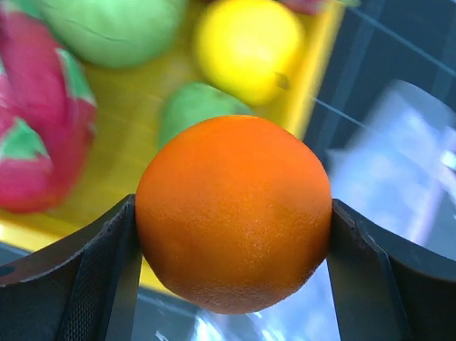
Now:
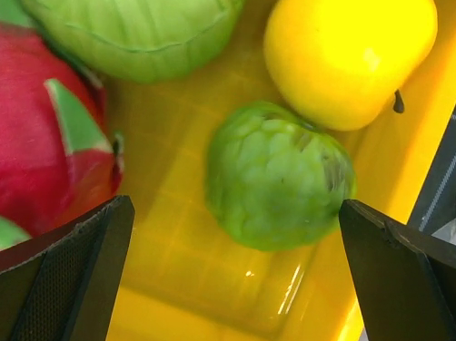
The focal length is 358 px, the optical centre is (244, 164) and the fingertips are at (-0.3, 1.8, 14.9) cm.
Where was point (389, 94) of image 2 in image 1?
[274, 75]
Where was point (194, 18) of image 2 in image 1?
[153, 22]
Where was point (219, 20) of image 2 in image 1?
[167, 26]
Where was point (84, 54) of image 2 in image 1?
[75, 43]
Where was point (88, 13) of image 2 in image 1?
[84, 12]
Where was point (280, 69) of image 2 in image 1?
[206, 60]
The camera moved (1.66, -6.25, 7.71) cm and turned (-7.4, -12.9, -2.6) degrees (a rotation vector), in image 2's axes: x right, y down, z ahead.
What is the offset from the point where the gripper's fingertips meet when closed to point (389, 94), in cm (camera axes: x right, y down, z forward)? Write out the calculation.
In image 1: (274, 75)
Lens distortion: small
With the camera's turn undone = (274, 75) rotated by (7.4, 12.9, 2.6) degrees = (367, 22)
Parallax in y = 22 − 94 = -72 px
Pixels from centre = 22 − 164 = -142 px
Depth = (focal length × move down − pixels from centre × move ahead) ÷ parallax = (358 × (-6.25) − (-142) × 7.71) ÷ (-72) = (-2237.5 − (-1094.82)) ÷ (-72) = -1142.68 ÷ (-72) = 15.9 cm
Right of the camera = (x − centre x) × depth ÷ focal length = (389 − 244) × 15.9 ÷ 358 = 6.4 cm
Down from the camera = (y − centre y) × depth ÷ focal length = (94 − 164) × 15.9 ÷ 358 = -3.1 cm
From the fingertips = (right, down, depth) − fingertips = (6.4, -3.1, 15.9) − (-0.3, 1.8, 14.9) = (6.7, -4.9, 1.0) cm
Would closing now pinch that exact spot? no
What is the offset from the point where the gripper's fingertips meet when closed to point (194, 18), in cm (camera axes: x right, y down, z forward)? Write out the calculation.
In image 1: (153, 22)
Lens distortion: small
With the camera's turn undone = (153, 22) rotated by (7.4, 12.9, 2.6) degrees = (240, -32)
Parallax in y = -32 − 18 = -50 px
Pixels from centre = -32 − 164 = -196 px
Depth = (focal length × move down − pixels from centre × move ahead) ÷ parallax = (358 × (-6.25) − (-196) × 7.71) ÷ (-50) = (-2237.5 − (-1511.16)) ÷ (-50) = -726.34 ÷ (-50) = 14.5 cm
Right of the camera = (x − centre x) × depth ÷ focal length = (194 − 244) × 14.5 ÷ 358 = -2.0 cm
Down from the camera = (y − centre y) × depth ÷ focal length = (18 − 164) × 14.5 ÷ 358 = -5.9 cm
From the fingertips = (right, down, depth) − fingertips = (-2.0, -5.9, 14.5) − (-0.3, 1.8, 14.9) = (-1.7, -7.7, -0.4) cm
Would closing now pinch that exact spot? no
